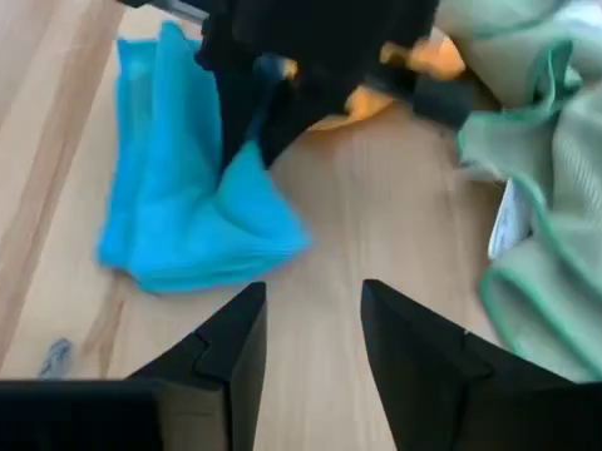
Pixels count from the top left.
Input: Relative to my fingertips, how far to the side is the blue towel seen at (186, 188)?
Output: 5.8 cm to the left
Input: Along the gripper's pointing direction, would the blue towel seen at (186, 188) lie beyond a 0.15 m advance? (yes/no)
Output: no
